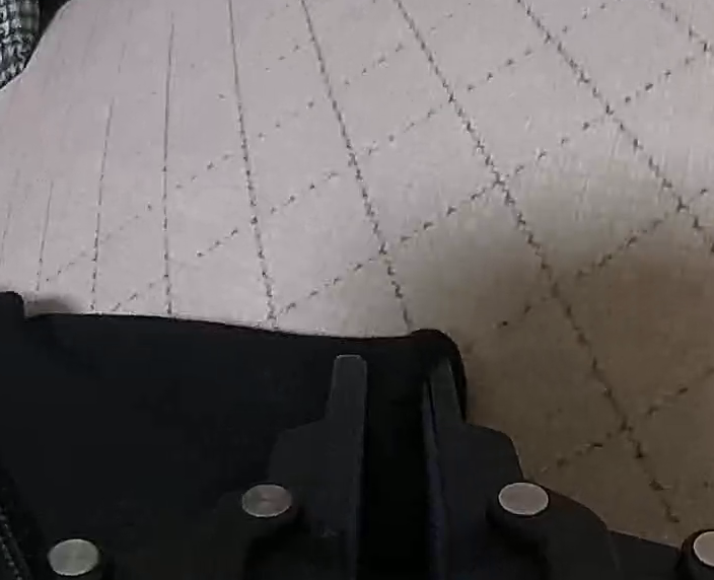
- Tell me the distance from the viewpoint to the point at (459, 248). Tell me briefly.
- Depth: 14.8 centimetres.
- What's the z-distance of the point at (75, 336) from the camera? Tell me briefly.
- Roughly 17.7 centimetres from the viewpoint.
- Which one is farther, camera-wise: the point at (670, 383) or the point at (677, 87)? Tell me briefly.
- Farther: the point at (677, 87)
